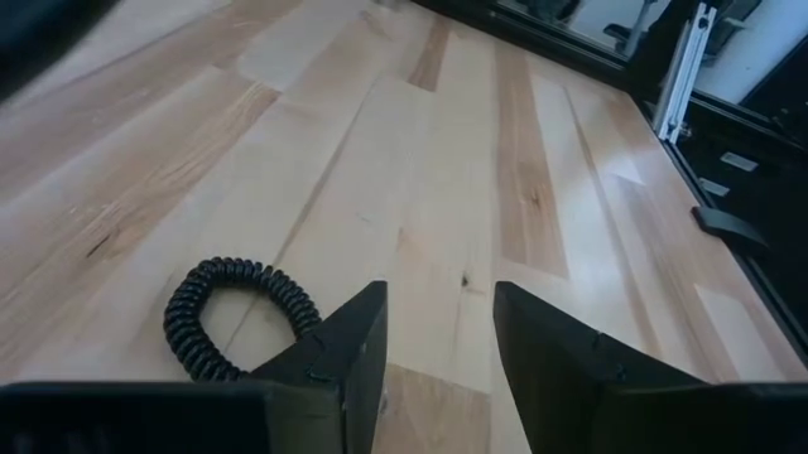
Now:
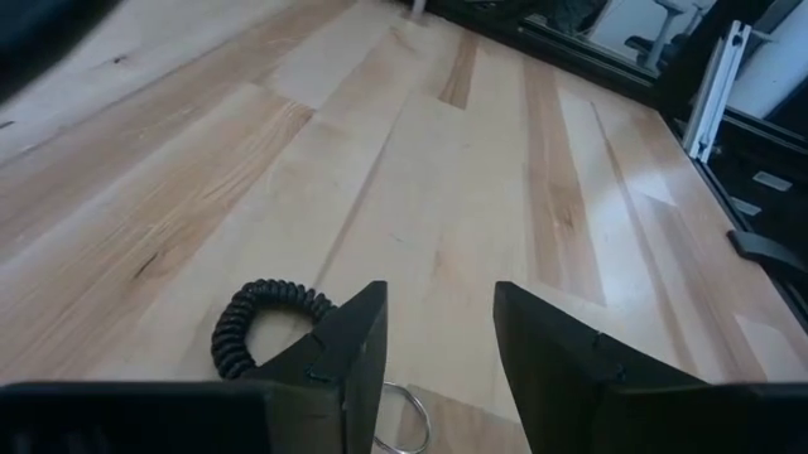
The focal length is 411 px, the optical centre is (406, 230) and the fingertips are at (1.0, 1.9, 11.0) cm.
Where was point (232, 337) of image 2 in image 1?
[184, 313]
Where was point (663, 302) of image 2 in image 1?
[626, 274]
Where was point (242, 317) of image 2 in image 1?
[196, 294]
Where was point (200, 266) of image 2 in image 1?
[155, 246]
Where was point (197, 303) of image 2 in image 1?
[151, 281]
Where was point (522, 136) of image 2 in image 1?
[491, 119]
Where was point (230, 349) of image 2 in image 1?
[181, 325]
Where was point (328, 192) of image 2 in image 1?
[291, 173]
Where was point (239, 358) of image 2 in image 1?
[190, 333]
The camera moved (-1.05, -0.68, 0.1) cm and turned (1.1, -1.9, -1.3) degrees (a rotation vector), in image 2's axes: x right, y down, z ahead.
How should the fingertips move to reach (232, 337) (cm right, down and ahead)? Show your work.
Same point in image 1: (184, 313)
Lens distortion: small
Corrected for the turn = (184, 313) rotated by (-1.1, 1.9, 1.3) degrees = (199, 315)
Parallax in x = 199 - 232 = -33 px
Pixels from centre = 199 - 406 = -207 px
Depth = (focal length × move right - pixels from centre × move ahead) / parallax = (411 × (-1.05) - (-207) × 0.1) / (-33) = (-431.55 - (-20.7)) / (-33) = -410.85 / (-33) = 12.5 cm
Right of the camera = (x - centre x) × depth / focal length = (232 - 406) × 12.5 / 411 = -5.3 cm
Down from the camera = (y - centre y) × depth / focal length = (337 - 230) × 12.5 / 411 = 3.3 cm
From the fingertips = (right, down, depth) - fingertips = (-5.3, 3.3, 12.5) - (1.0, 1.9, 11.0) = (-6.3, 1.4, 1.5) cm
Between the fingers? no
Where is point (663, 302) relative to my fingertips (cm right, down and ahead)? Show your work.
Same point in image 1: (626, 274)
Lens distortion: small
Corrected for the turn = (626, 274) rotated by (-1.1, 1.9, 1.3) degrees = (643, 288)
Parallax in x = 643 - 663 = -20 px
Pixels from centre = 643 - 406 = 237 px
Depth = (focal length × move right - pixels from centre × move ahead) / parallax = (411 × (-1.05) - 237 × 0.1) / (-20) = (-431.55 - 23.7) / (-20) = -455.25 / (-20) = 22.8 cm
Right of the camera = (x - centre x) × depth / focal length = (663 - 406) × 22.8 / 411 = 14.3 cm
Down from the camera = (y - centre y) × depth / focal length = (302 - 230) × 22.8 / 411 = 4.0 cm
From the fingertips = (right, down, depth) - fingertips = (14.3, 4.0, 22.8) - (1.0, 1.9, 11.0) = (13.3, 2.1, 11.8) cm
Between the fingers? no
